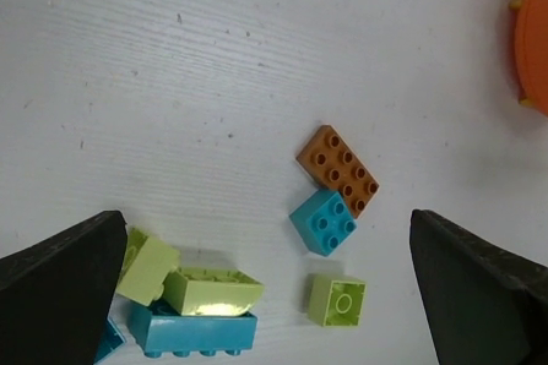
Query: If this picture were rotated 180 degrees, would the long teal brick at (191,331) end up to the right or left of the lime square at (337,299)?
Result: Right
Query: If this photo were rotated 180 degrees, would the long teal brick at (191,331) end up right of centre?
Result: Yes
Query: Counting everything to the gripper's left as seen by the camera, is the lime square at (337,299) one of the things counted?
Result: No
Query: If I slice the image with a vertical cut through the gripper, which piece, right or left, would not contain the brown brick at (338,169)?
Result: Left
